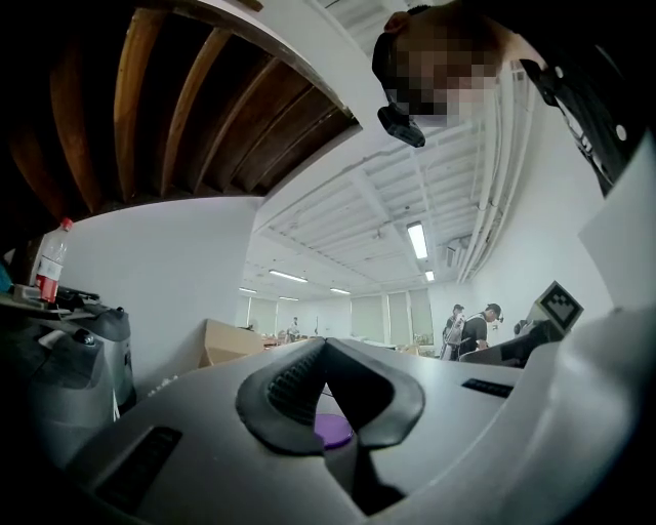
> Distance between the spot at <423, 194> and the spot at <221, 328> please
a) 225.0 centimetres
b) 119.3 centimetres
a
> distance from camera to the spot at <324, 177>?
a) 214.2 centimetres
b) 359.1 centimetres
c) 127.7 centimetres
c
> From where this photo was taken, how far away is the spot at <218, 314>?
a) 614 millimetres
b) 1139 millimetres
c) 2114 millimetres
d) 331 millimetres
b
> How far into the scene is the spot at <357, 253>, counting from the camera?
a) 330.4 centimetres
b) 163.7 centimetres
a
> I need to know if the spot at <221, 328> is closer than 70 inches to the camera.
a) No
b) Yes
b
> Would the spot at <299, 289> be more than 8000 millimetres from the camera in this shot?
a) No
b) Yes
a
